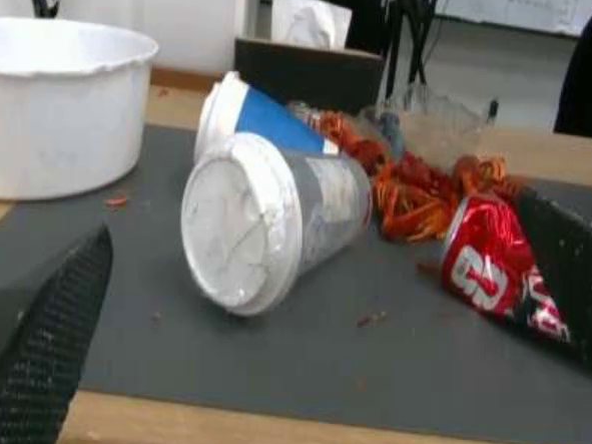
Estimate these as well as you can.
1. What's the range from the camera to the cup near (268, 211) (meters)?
0.285 meters.
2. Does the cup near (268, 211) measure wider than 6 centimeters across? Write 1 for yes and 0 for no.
1
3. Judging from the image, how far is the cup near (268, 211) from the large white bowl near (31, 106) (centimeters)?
The distance is about 22.0 centimeters.
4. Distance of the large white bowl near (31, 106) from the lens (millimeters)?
About 384 millimeters.
